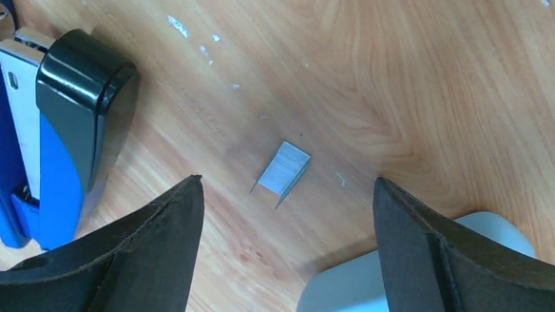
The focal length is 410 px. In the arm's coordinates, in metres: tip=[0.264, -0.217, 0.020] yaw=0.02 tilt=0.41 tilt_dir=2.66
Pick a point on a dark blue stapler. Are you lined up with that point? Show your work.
Dark blue stapler: at (34, 92)
Going straight down, the gripper lands at: (296, 172)
Gap right in the image ≈ -0.090 m
Gap up in the image ≈ 0.028 m
Image right, in the arm's axes = (cos(yaw), sin(yaw)) = (cos(0.02), sin(0.02)) = (1.000, 0.020)
Image up, in the arm's axes = (-sin(yaw), cos(yaw)) = (-0.020, 1.000)
Move = gap right · image right + gap up · image up = -0.090 · (1.000, 0.020) + 0.028 · (-0.020, 1.000) = (-0.091, 0.026) m
New position = tip + move = (0.264, -0.217) + (-0.091, 0.026) = (0.173, -0.191) m
Distance to move = √((-0.091)² + 0.026²) = 0.095 m
Lined up (within 0.02 m)? 0.095 ≥ 0.02, so no
